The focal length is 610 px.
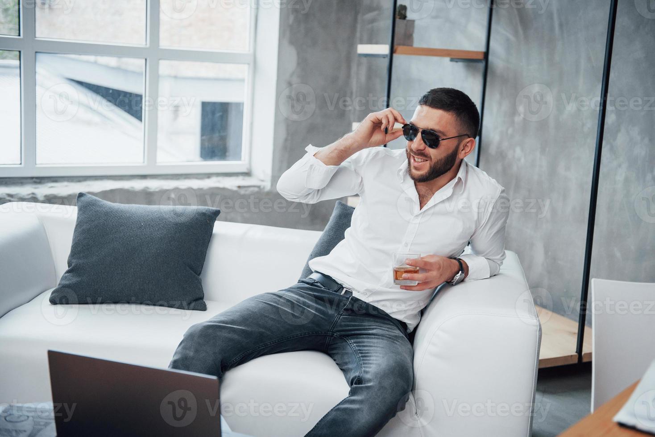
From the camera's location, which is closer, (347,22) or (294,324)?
(294,324)

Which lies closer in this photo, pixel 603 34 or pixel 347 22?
pixel 603 34

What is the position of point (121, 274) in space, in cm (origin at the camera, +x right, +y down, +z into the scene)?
(-72, 20, 212)

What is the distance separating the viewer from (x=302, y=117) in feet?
12.4

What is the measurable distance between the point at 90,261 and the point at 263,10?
2.18 meters

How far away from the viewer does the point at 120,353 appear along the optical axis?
1.85 meters

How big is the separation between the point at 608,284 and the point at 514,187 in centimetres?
196

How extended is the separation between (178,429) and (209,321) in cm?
67

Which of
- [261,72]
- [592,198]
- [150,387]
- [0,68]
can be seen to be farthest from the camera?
[261,72]

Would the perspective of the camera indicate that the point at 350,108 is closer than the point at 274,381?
No

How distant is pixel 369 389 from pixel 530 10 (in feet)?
7.97

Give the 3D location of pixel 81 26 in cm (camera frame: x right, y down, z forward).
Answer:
(-135, -105, 334)

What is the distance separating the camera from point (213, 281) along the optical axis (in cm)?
230

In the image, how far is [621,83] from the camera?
2.79 metres

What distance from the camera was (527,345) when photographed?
5.21ft

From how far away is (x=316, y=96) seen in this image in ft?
12.4

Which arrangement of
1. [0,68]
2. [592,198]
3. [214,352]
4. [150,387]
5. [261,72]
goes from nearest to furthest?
1. [150,387]
2. [214,352]
3. [592,198]
4. [0,68]
5. [261,72]

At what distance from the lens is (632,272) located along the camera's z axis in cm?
278

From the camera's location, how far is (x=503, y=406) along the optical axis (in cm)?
161

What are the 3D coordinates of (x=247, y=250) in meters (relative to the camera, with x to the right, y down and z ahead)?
(-0.30, 0.12, 2.29)

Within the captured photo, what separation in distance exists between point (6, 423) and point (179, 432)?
41 cm

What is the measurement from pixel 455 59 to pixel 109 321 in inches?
85.2

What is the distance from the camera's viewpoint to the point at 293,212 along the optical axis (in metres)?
3.89
